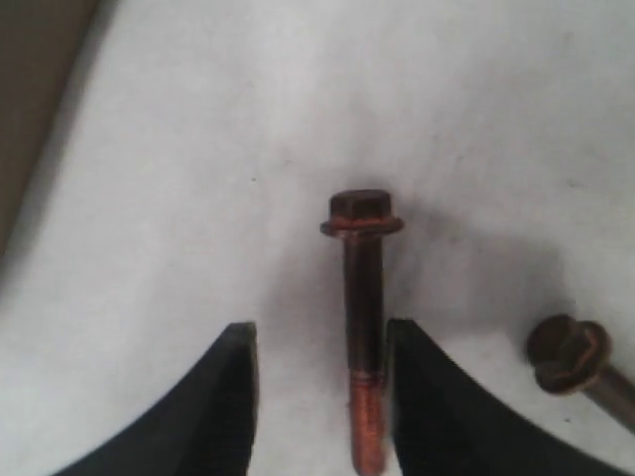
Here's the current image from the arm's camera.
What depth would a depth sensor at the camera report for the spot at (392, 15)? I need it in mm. 132 mm
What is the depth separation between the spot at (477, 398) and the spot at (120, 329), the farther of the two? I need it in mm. 63 mm
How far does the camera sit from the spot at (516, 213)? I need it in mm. 139 mm
